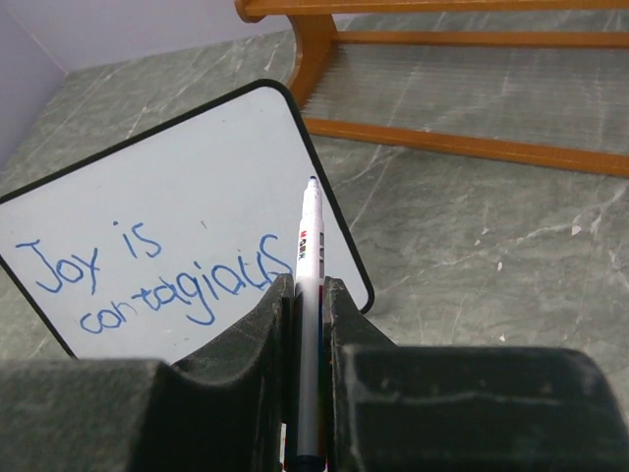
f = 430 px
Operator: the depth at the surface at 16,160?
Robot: 78.9cm
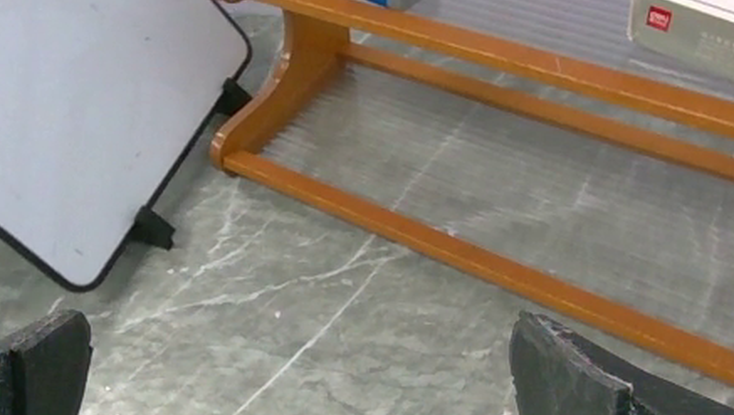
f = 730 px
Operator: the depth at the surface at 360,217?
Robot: 54.1cm
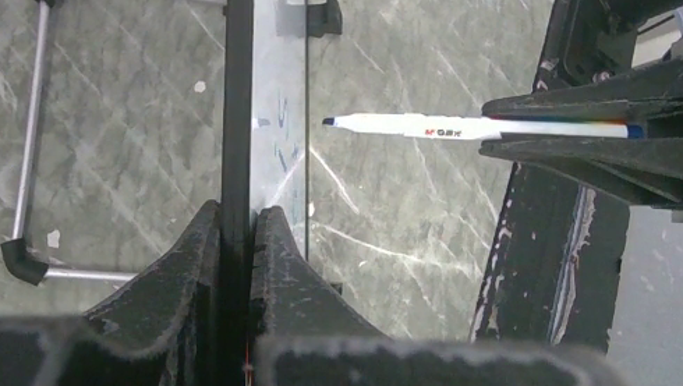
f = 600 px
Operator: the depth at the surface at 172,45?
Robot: 32.1cm
